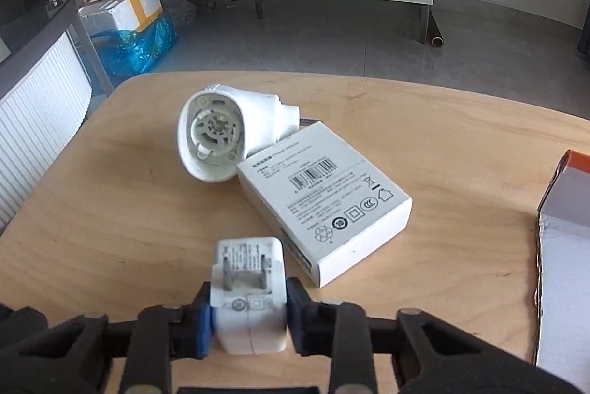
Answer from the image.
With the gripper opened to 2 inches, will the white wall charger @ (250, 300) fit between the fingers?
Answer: yes
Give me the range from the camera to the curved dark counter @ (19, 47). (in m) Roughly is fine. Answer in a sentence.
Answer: In camera coordinates, the curved dark counter @ (19, 47) has a depth of 0.37 metres.
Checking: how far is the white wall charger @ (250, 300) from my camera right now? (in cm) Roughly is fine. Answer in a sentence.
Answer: Along the camera's viewing axis, the white wall charger @ (250, 300) is 11 centimetres out.
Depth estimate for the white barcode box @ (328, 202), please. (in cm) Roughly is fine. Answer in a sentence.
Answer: The white barcode box @ (328, 202) has a depth from the camera of 17 centimetres.
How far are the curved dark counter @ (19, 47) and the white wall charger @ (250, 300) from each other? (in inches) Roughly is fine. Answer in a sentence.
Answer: The distance of the curved dark counter @ (19, 47) from the white wall charger @ (250, 300) is about 18 inches.
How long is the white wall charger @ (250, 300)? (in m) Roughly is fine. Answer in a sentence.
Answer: Tip to tip, the white wall charger @ (250, 300) measures about 0.04 metres.
